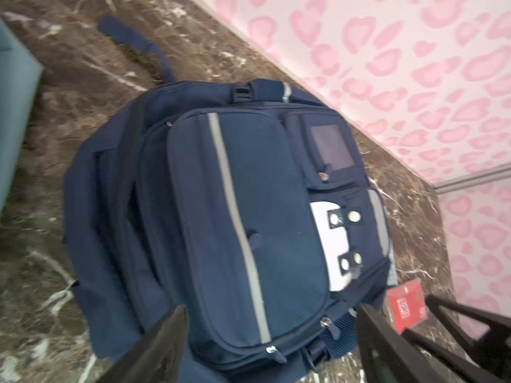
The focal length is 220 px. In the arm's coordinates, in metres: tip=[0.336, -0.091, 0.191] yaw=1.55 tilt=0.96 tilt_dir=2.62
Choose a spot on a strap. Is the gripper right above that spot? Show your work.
Strap: at (111, 27)
Going straight down, the gripper lands at: (187, 296)
Error right in the image ≈ -0.113 m
Error up in the image ≈ 0.299 m
Image right, in the arm's axes = (cos(yaw), sin(yaw)) = (cos(1.55), sin(1.55)) = (0.021, 1.000)
Image up, in the arm's axes = (-sin(yaw), cos(yaw)) = (-1.000, 0.021)
Move = error right × image right + error up × image up = -0.113 × (0.021, 1.000) + 0.299 × (-1.000, 0.021) = (-0.301, -0.107) m
Target = tip + move = (0.336, -0.091) + (-0.301, -0.107) = (0.035, -0.198) m
Distance to move = √((-0.301)² + (-0.107)²) = 0.319 m
Lined up (within 0.02 m)? 0.319 ≥ 0.02, so no
